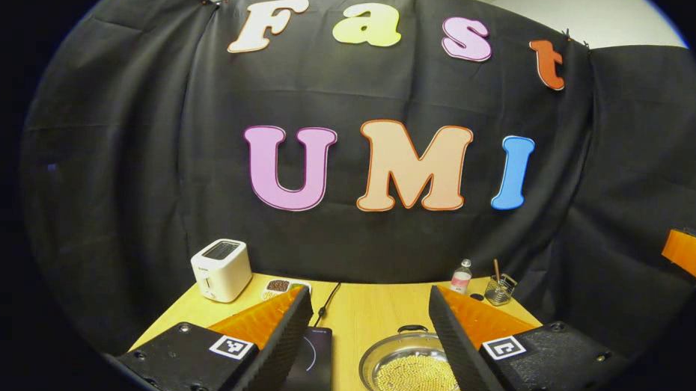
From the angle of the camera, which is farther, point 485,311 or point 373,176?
point 373,176

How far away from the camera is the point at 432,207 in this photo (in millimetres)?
713

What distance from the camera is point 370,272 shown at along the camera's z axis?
2.540 feet

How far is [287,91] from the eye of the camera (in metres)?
0.664

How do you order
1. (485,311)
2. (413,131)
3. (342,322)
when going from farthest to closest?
(413,131) → (342,322) → (485,311)

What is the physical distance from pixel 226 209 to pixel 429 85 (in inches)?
31.67

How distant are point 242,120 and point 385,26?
592 millimetres

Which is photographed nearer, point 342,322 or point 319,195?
point 342,322

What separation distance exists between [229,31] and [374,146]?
776 mm

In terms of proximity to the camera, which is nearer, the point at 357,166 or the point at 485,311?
the point at 485,311

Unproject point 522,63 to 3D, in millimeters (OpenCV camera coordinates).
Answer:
(651, -570, 589)

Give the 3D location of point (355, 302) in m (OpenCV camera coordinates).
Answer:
(0.015, 0.384, 0.687)

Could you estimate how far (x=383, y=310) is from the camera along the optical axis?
2.121 feet

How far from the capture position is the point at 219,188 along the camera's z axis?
728 millimetres

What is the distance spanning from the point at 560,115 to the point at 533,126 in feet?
0.579

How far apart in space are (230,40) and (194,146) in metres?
0.467

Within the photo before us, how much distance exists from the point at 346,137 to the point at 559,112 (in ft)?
2.777

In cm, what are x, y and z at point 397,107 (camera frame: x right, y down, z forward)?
(14.2, -29.9, 65.6)

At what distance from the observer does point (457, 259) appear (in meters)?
0.760

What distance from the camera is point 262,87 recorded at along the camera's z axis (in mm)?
665

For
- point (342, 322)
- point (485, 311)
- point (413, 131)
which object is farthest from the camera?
point (413, 131)

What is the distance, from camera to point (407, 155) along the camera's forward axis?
683mm

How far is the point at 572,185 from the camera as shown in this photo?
2.080ft
